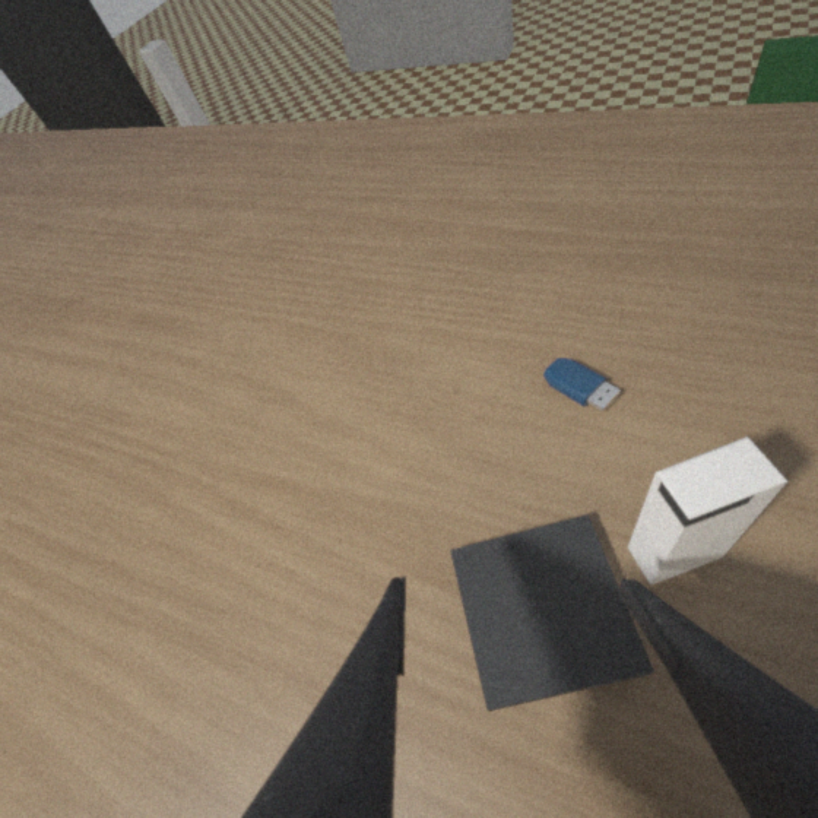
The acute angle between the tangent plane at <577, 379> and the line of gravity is 89 deg.
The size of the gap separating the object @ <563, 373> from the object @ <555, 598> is 2.2 in.
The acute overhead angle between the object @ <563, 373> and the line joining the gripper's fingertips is 47 deg.
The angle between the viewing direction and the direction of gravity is 37 deg.
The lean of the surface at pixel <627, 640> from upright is 90 deg.
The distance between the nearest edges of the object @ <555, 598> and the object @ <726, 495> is 0.5 in.
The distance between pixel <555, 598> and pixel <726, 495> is 3.1 in.
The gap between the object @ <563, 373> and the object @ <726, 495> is 2.5 in.
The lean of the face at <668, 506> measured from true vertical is 0 deg.
